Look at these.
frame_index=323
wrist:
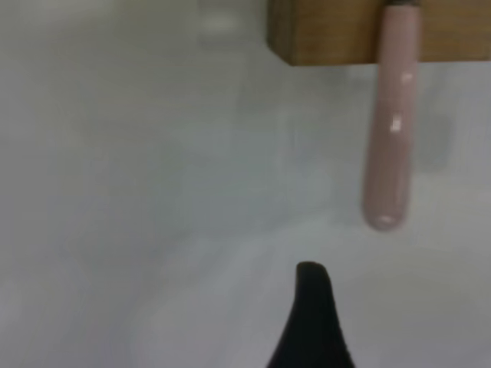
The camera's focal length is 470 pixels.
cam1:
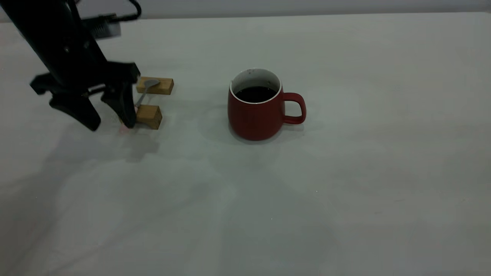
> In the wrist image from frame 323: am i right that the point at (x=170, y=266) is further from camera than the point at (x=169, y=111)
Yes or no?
yes
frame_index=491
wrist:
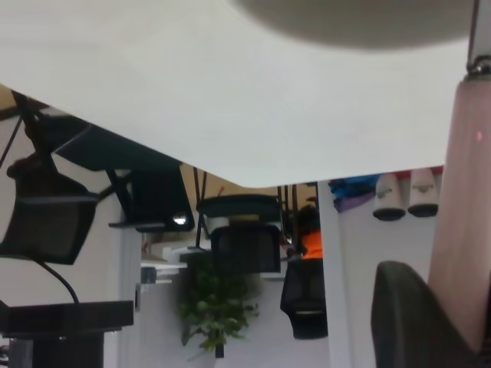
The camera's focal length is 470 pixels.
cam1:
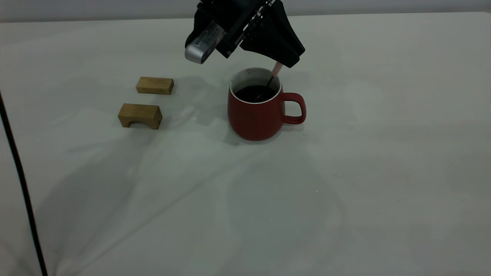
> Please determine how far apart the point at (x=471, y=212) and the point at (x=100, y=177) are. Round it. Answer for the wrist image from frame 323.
Somewhere around 17 cm.
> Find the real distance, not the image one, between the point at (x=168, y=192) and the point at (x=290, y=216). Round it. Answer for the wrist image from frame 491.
Roughly 93 cm in a straight line.
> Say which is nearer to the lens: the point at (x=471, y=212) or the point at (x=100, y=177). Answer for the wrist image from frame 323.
The point at (x=100, y=177) is closer.
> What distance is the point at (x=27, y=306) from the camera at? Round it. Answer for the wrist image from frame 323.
20 cm from the camera.
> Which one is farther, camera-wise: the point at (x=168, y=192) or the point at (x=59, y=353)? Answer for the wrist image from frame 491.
The point at (x=168, y=192) is deeper.
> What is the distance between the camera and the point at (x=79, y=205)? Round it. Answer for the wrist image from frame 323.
Depth: 18 cm.
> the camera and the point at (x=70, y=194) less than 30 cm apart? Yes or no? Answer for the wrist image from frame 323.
yes
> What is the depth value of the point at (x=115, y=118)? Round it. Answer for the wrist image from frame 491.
Around 38 cm.
